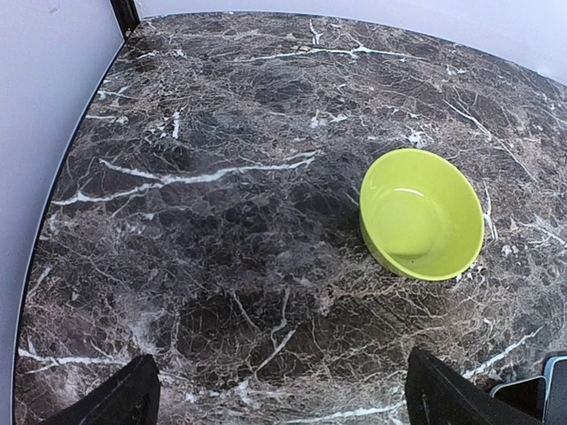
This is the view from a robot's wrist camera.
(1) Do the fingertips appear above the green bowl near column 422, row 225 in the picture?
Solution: No.
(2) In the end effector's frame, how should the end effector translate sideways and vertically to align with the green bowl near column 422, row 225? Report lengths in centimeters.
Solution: The gripper should go 12.9 centimeters right and 2.6 centimeters down.
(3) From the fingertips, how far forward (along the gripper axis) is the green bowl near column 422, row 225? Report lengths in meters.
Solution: Close to 0.166 meters.
